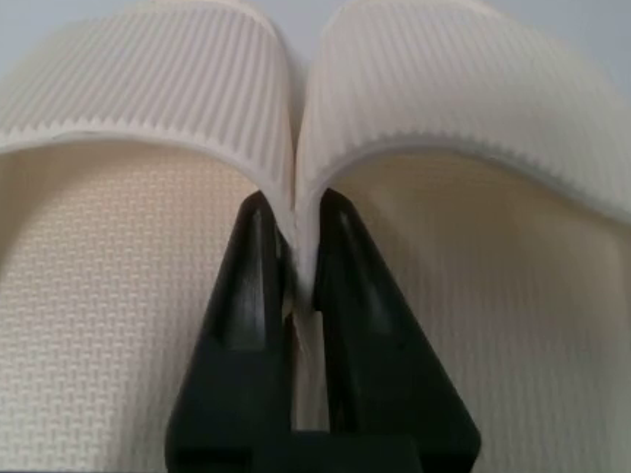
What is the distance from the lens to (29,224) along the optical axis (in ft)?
0.472

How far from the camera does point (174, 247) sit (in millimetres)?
143

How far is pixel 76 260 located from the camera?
14.2 cm

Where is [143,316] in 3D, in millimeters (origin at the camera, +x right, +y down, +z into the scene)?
(-48, 22, 132)

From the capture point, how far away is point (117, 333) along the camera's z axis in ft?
0.429

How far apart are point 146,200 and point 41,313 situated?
4.6 centimetres

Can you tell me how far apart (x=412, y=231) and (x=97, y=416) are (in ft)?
0.318

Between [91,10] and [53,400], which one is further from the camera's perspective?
[91,10]

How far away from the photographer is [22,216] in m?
0.143

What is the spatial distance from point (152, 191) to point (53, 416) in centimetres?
7.0

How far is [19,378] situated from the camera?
0.410 ft

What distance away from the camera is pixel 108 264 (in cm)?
14.1

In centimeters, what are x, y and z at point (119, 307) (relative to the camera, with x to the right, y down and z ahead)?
(-5.7, 2.1, 13.5)

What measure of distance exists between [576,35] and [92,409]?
0.749 ft

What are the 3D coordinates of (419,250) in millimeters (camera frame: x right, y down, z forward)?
(28, 4, 134)

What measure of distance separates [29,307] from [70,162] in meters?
0.046

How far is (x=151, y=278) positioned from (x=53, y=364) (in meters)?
0.036

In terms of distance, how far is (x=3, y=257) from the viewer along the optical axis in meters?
0.140

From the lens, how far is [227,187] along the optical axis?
0.147m
